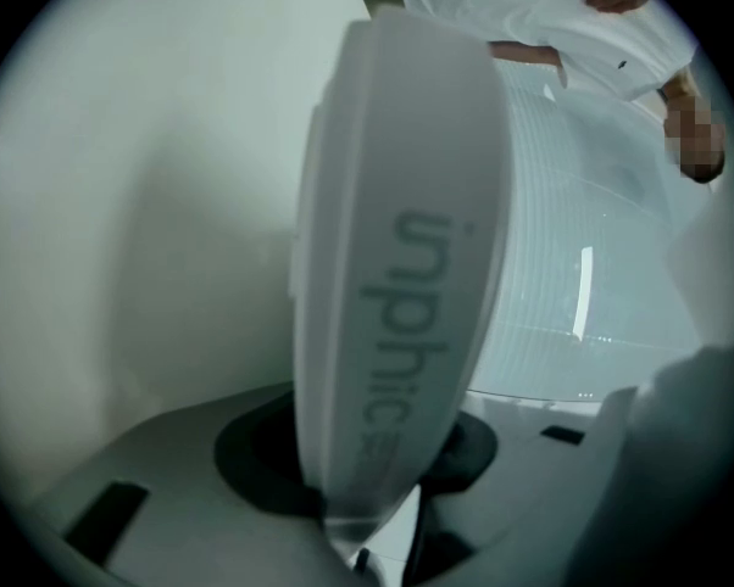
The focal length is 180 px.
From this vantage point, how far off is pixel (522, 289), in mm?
302 mm
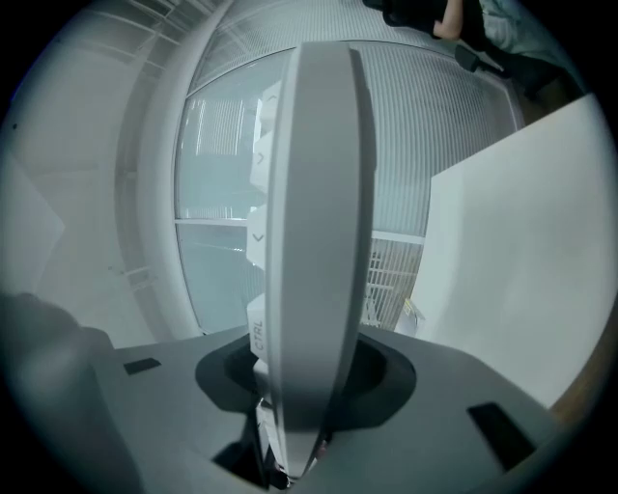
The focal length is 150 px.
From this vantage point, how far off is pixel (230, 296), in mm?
795 mm
